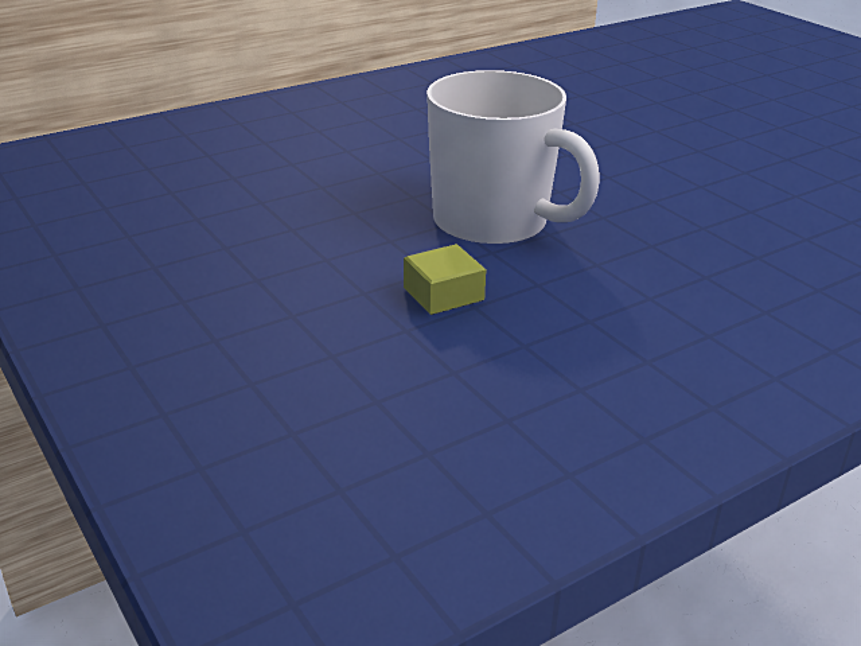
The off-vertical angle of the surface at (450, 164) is 4 deg.
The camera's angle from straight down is 57 deg.
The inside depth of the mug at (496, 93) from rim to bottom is 76 mm.
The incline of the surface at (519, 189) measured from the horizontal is 86 deg.
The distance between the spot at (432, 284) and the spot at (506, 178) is 91 mm.
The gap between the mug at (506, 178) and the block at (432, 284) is 40 mm.
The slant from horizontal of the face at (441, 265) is 0 deg.
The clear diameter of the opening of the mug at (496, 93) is 75 mm.
